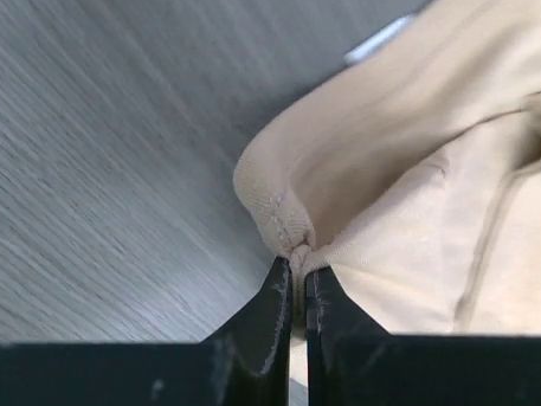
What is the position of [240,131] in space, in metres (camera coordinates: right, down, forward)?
(-0.011, -0.027, 0.181)

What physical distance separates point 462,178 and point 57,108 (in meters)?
0.17

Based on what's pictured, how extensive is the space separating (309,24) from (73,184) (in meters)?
0.10

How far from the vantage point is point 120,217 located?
17.8cm

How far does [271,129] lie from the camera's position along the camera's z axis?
181mm

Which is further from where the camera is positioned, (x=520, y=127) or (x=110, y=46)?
(x=520, y=127)

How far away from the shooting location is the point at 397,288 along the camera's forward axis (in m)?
0.21

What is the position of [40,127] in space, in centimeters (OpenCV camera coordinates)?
(-7.6, -2.5, 16.1)

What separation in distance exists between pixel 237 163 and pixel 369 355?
155 millimetres

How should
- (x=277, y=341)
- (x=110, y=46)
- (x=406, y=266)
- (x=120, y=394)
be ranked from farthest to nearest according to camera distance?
(x=406, y=266) > (x=110, y=46) > (x=277, y=341) > (x=120, y=394)

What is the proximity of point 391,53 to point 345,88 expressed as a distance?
0.02 metres

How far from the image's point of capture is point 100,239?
179 millimetres

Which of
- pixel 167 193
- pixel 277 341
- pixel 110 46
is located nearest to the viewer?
pixel 277 341

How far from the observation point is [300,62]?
0.18m

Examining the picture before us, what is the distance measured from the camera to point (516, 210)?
0.743ft

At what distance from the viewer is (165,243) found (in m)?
0.19

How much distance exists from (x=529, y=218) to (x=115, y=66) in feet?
0.68

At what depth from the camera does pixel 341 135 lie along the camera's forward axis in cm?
19.2

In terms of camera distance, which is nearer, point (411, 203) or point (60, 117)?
point (60, 117)

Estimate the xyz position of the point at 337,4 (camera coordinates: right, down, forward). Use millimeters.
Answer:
(26, -76, 176)

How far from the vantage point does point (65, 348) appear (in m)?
0.04

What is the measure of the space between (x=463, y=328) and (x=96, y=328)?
0.18 m

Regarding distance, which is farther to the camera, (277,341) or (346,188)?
(346,188)
